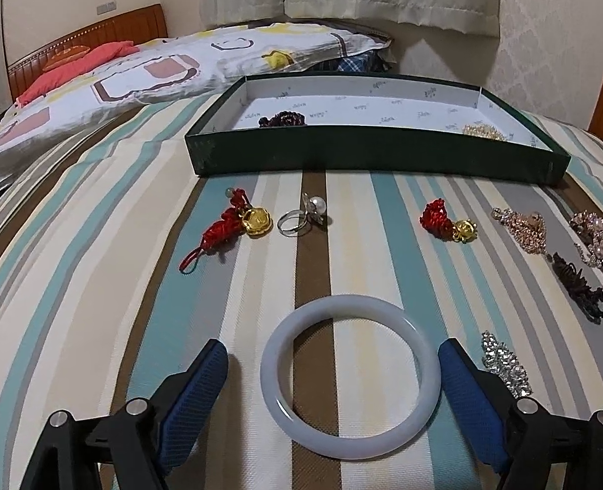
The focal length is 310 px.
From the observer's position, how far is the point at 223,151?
0.707 feet

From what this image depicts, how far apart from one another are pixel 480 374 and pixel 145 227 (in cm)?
20.4

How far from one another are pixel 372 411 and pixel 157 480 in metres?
0.080

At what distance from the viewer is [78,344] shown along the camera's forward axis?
0.405 feet

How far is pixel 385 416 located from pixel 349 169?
175 mm

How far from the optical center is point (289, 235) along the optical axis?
173mm

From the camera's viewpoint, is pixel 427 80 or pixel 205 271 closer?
pixel 205 271

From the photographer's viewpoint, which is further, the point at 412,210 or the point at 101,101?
the point at 101,101

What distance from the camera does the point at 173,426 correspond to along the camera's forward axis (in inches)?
2.63

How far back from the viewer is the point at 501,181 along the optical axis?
213 millimetres

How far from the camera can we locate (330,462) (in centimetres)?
8.6

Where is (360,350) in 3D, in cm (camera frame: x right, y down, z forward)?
(2.4, 4.3, 11.9)

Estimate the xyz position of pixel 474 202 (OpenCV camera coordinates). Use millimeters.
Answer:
(122, -32, 192)

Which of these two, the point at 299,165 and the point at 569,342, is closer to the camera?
the point at 569,342

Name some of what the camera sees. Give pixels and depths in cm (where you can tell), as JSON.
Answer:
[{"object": "rhinestone clip", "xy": [505, 365], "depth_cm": 9.7}, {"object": "pearl ring", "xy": [306, 218]}, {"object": "quilt", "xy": [100, 87], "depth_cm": 53.6}, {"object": "pale jade bangle", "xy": [345, 376]}, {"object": "green box", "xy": [374, 155], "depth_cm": 21.4}]

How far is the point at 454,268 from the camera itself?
0.148 metres

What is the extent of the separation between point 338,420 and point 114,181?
0.885 feet

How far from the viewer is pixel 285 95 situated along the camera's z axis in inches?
14.71
